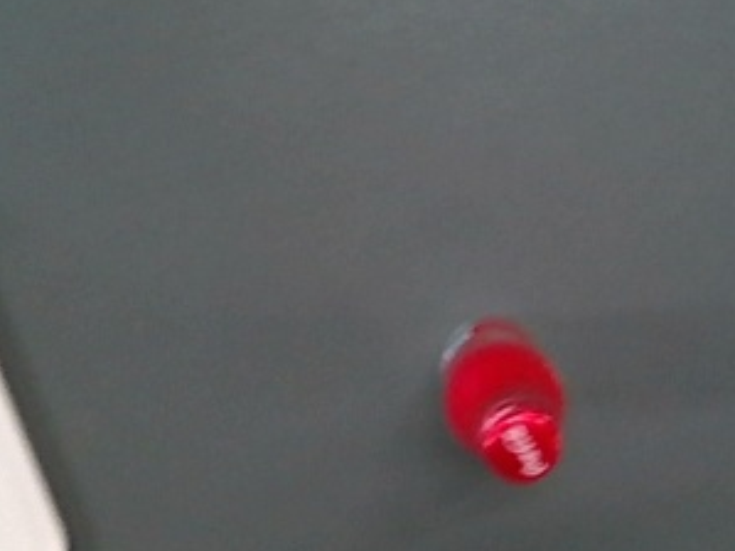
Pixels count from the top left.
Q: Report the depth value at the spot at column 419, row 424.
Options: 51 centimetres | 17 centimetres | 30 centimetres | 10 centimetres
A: 51 centimetres
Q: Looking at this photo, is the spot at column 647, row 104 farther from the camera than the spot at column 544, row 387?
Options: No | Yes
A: Yes
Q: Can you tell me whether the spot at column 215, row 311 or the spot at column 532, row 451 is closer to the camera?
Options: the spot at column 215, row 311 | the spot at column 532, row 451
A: the spot at column 532, row 451
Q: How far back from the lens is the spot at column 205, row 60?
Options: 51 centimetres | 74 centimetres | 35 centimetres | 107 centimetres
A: 51 centimetres
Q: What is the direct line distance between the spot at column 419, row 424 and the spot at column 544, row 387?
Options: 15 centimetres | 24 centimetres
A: 15 centimetres
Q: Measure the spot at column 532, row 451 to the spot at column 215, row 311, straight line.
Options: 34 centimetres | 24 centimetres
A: 24 centimetres
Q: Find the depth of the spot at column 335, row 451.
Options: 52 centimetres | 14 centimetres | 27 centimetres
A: 52 centimetres
